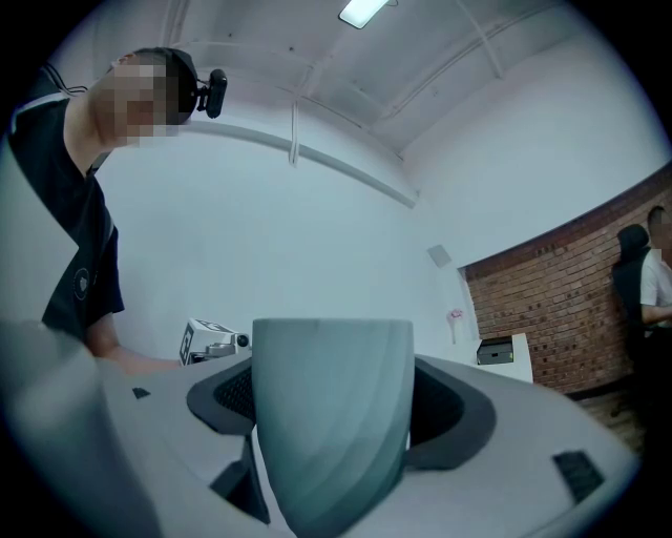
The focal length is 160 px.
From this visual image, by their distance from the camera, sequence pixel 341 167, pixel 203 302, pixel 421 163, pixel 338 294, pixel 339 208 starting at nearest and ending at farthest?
1. pixel 203 302
2. pixel 338 294
3. pixel 339 208
4. pixel 341 167
5. pixel 421 163

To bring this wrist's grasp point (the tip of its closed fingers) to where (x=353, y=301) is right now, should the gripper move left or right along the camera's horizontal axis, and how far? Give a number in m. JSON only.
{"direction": "right", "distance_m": 0.083}

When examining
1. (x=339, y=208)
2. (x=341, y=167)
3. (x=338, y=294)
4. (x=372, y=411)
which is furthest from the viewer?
(x=341, y=167)

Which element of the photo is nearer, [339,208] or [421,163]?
[339,208]

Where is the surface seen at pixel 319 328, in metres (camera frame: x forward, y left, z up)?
(0.068, 0.008, -0.026)

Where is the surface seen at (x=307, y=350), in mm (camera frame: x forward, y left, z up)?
(66, 13, -36)

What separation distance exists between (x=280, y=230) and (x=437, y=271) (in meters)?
1.341

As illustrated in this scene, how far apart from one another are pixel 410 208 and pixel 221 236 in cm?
153.9

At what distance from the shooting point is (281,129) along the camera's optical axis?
2.448ft

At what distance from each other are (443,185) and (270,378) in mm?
1853

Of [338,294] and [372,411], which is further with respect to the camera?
[338,294]

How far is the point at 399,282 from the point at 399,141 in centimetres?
177.8

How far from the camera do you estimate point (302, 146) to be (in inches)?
32.16

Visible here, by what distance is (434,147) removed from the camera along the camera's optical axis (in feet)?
4.327

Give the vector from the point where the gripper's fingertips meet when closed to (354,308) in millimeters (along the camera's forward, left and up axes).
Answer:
(601, -87, -123)

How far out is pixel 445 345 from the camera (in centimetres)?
104.7

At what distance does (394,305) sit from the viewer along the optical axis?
0.857 m

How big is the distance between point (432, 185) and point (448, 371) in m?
1.854

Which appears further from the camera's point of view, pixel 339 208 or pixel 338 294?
pixel 339 208

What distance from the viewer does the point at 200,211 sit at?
45.9cm

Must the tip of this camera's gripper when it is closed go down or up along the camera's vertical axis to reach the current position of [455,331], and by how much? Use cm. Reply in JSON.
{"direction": "down", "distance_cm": 45.6}

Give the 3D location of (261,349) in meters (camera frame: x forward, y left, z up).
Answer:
(0.073, 0.039, -0.041)

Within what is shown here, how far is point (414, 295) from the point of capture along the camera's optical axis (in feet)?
3.236

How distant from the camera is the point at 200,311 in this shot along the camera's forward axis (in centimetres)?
38.6

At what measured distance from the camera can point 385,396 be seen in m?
0.066

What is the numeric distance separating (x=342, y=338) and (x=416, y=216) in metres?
1.596

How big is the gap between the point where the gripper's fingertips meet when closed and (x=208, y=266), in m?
0.533
